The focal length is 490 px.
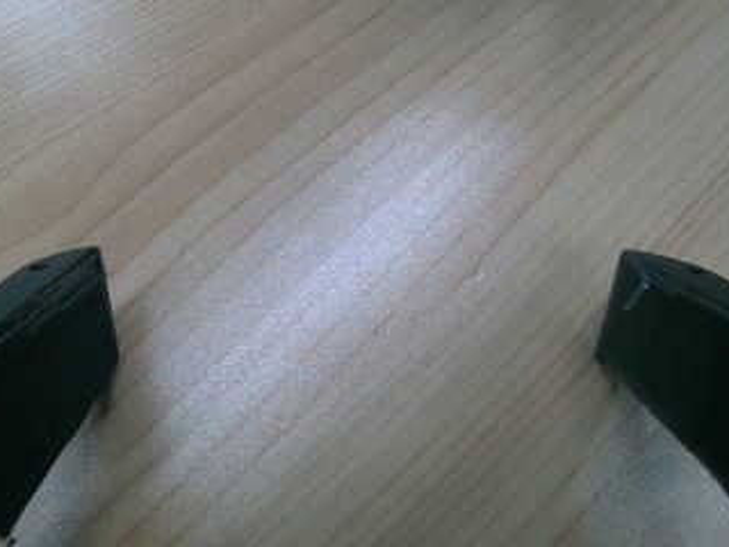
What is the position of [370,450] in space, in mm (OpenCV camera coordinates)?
(1, 32, 90)

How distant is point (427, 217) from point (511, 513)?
0.195 feet

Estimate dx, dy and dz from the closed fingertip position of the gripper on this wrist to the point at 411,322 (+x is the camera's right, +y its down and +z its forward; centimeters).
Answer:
(0.8, 0.3, -1.3)

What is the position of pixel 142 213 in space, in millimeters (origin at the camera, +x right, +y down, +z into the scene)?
(-48, -13, 103)

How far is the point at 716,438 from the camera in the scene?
0.229ft

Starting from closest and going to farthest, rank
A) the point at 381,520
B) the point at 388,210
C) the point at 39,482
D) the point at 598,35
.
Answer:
the point at 39,482
the point at 381,520
the point at 388,210
the point at 598,35

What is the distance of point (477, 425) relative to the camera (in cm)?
9.4

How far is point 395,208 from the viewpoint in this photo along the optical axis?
0.110 metres

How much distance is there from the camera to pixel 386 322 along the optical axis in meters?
0.099

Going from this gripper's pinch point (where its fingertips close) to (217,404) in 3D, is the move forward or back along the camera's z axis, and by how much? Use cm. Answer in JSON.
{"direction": "back", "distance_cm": 2.3}

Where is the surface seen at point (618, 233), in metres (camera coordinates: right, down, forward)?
(0.055, -0.009, 0.113)

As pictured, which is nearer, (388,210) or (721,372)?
(721,372)

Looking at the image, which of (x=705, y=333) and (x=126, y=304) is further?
(x=126, y=304)

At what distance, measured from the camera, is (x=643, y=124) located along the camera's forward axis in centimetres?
12.5

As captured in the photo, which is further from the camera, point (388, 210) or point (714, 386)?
point (388, 210)

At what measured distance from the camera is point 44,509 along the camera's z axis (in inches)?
3.14

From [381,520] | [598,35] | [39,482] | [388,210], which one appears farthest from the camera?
[598,35]

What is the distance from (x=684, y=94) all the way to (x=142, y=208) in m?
0.135

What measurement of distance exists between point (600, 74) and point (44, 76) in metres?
0.140

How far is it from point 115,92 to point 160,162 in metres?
0.025

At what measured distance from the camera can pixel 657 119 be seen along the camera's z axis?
126 millimetres

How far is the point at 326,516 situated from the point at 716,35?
6.12 inches

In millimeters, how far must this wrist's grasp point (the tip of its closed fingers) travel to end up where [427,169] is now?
33

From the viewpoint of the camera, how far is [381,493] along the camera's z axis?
3.43 inches

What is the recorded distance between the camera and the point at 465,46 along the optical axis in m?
0.131

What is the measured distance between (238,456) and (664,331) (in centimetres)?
7.2

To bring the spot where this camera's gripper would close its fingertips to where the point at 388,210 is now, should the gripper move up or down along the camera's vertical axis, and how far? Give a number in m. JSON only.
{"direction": "up", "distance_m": 0.020}
